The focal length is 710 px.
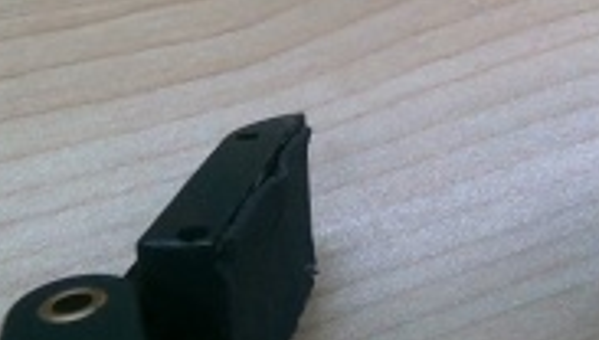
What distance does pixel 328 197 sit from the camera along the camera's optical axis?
119 millimetres

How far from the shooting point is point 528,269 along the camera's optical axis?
0.357ft

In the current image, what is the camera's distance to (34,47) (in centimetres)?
14.0

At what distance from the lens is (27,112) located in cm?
13.3

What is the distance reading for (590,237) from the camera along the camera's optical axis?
11.0 cm

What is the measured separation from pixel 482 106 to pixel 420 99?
0.011 m

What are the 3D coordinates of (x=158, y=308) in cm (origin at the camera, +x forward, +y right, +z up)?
(7.3, -1.3, -1.3)

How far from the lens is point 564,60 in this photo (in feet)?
0.415

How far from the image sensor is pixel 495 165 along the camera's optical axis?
11.8 cm

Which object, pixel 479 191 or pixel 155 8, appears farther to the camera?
pixel 155 8

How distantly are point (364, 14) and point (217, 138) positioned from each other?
0.037 meters

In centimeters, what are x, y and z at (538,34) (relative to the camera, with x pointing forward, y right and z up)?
(13.0, 4.6, 2.6)

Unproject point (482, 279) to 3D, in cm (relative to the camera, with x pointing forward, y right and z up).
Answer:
(10.9, 2.9, -1.7)

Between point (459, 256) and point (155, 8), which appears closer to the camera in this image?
point (459, 256)

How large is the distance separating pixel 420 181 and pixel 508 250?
0.019 meters

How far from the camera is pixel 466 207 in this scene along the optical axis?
0.377 ft

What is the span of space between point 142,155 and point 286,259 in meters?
0.049

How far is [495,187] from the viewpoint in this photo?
116mm

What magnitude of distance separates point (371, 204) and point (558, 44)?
4.9 centimetres

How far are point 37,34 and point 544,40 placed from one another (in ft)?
0.311
